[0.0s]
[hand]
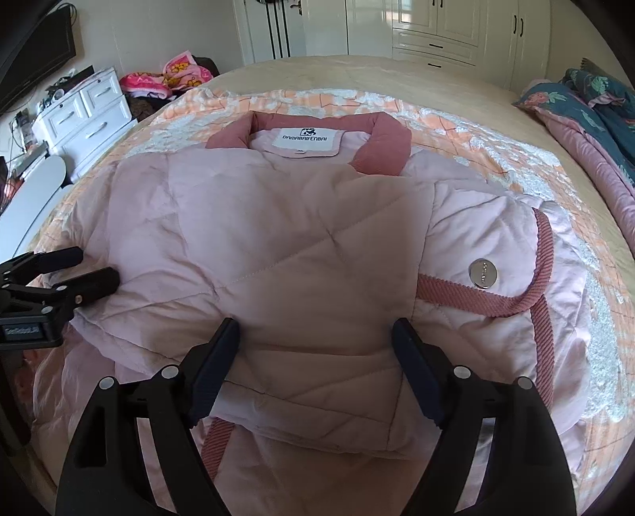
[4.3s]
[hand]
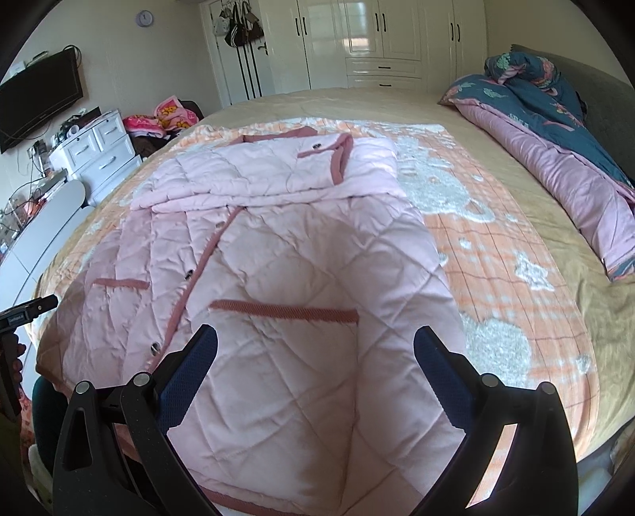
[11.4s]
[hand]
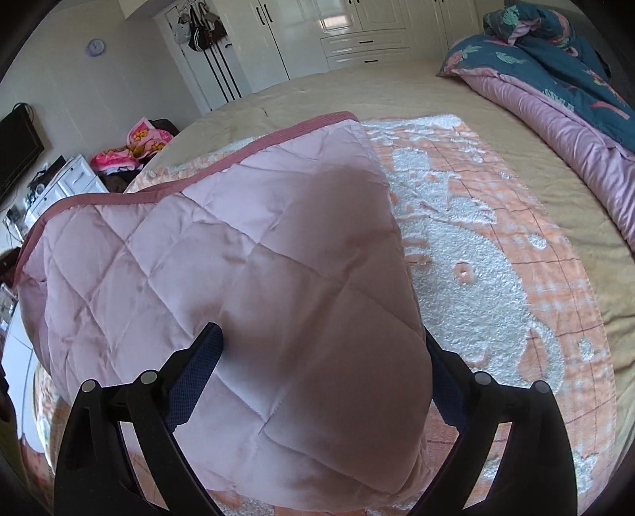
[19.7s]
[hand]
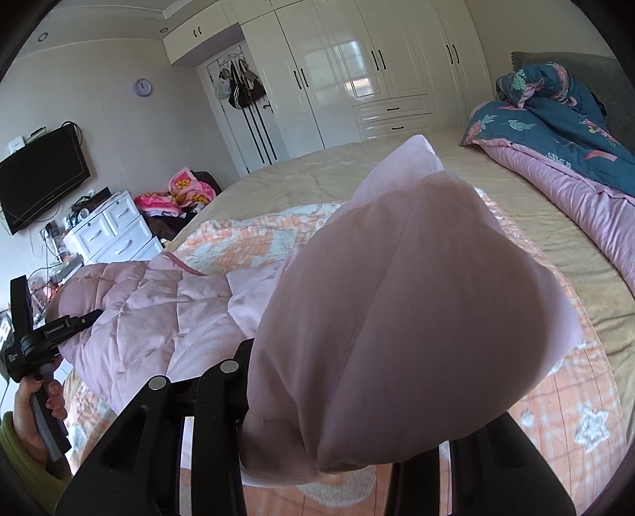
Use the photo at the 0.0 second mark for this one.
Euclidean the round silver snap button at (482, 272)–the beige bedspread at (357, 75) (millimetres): 767
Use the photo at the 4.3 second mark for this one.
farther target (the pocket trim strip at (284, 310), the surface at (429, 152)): surface at (429, 152)
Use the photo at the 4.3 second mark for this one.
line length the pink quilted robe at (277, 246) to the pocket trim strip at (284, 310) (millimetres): 89
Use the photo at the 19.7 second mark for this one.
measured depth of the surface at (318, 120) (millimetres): 2209
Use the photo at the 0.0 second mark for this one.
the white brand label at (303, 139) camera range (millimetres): 255
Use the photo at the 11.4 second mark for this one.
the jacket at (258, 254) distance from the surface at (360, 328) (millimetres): 75
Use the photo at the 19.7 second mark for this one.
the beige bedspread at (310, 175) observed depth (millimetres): 1070
